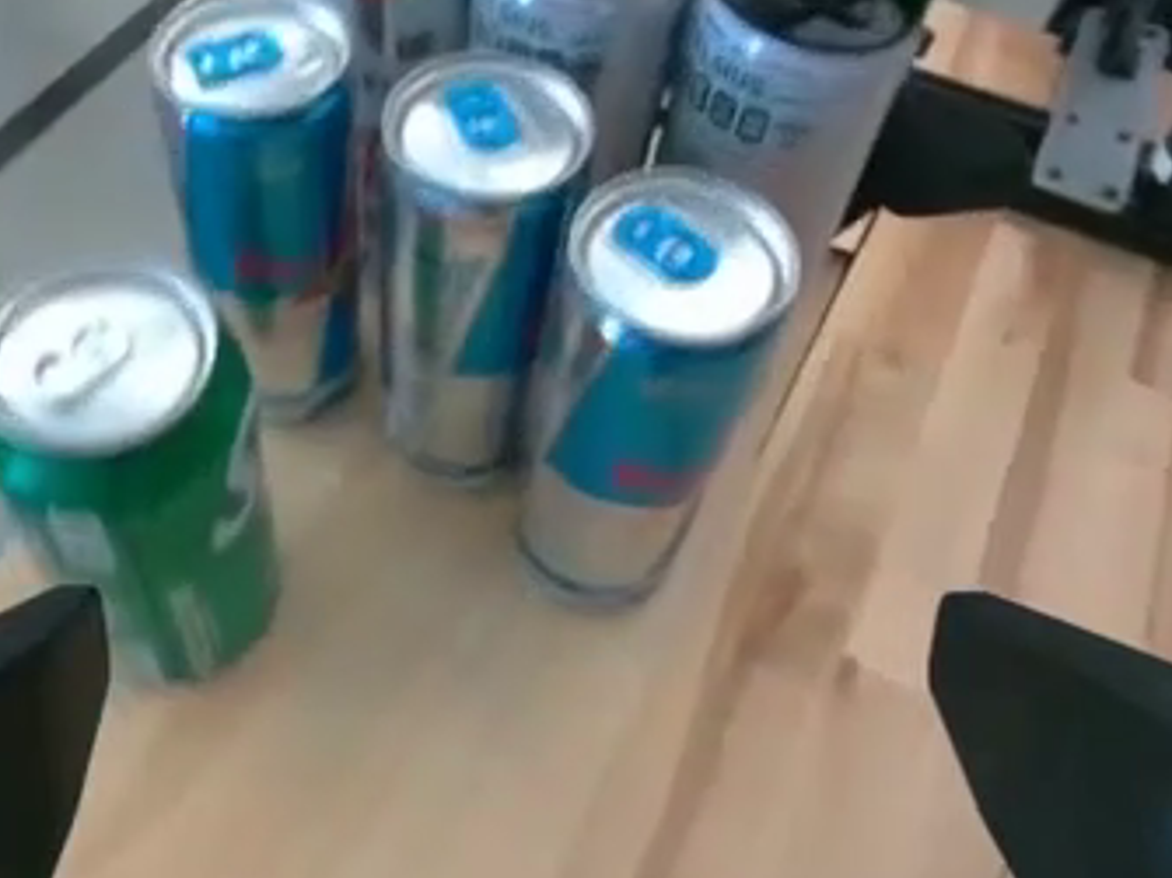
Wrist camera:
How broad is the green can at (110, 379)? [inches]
2.3

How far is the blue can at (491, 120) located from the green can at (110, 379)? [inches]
4.5

